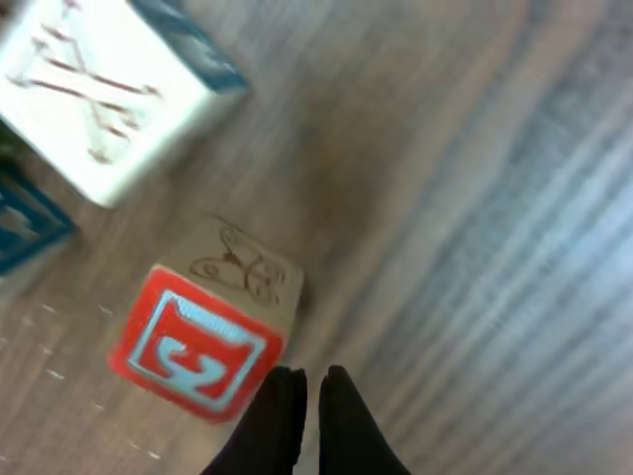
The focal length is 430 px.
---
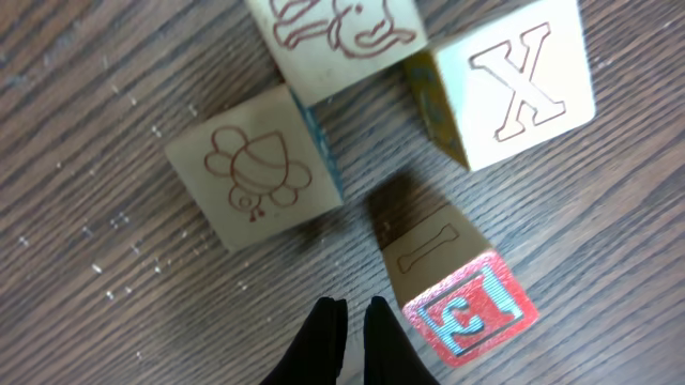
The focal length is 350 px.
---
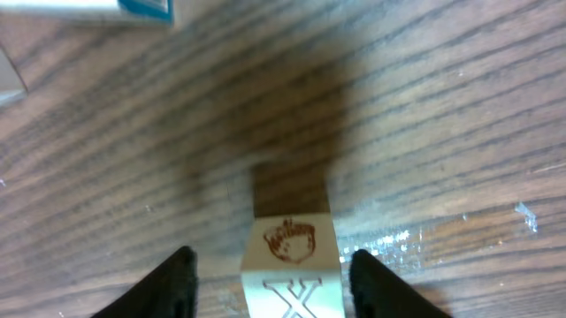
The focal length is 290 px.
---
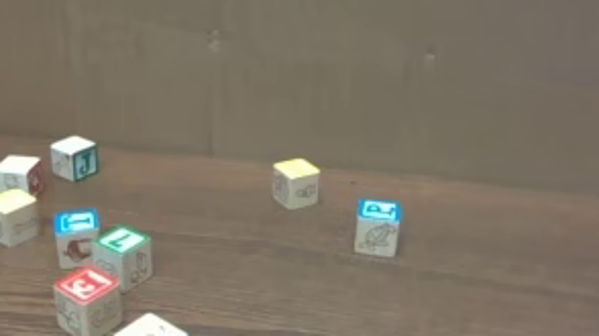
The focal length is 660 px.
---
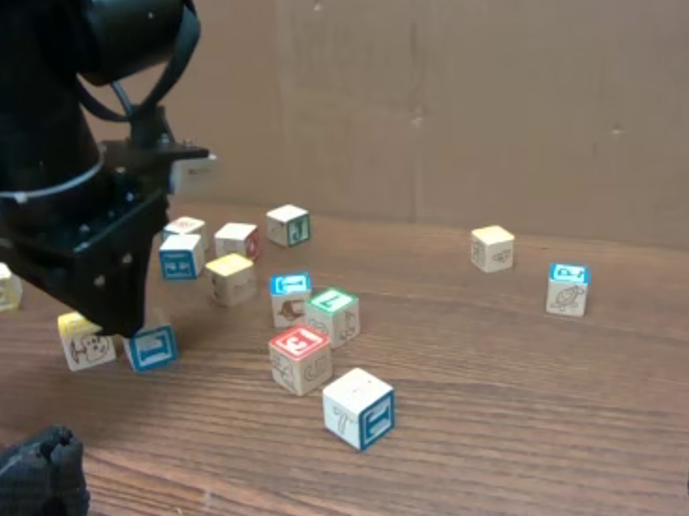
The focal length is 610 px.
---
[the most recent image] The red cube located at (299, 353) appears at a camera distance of 397 millimeters.
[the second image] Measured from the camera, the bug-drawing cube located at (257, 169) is 77 millimeters away.
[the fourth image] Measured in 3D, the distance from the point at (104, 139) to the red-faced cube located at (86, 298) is 324 millimeters.
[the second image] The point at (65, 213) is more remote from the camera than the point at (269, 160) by 33 millimeters.
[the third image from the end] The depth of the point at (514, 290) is 118 millimeters.
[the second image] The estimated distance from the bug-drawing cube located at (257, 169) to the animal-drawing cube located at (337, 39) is 32 millimeters.
